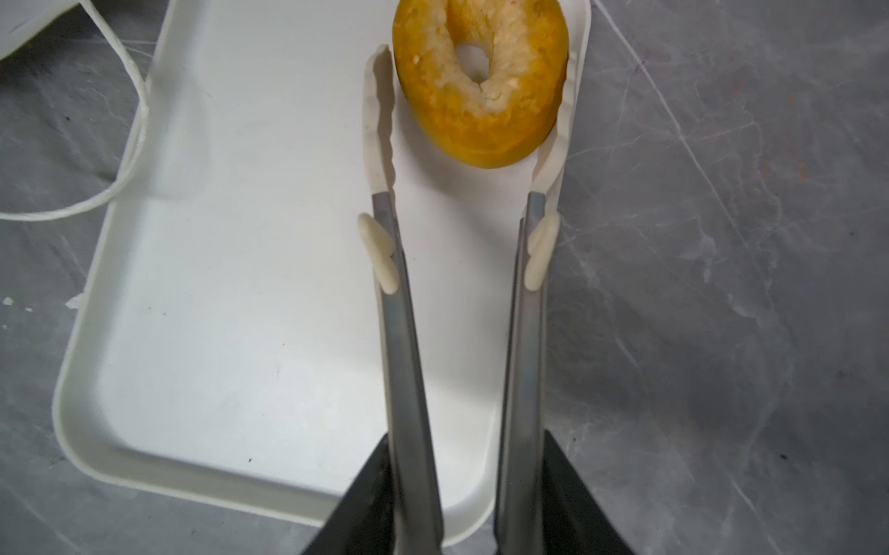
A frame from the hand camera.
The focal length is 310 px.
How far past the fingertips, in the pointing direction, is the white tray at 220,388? 58 mm
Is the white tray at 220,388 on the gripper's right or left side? left
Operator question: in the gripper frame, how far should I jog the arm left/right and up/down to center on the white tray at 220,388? left by 126 mm; down by 38 mm
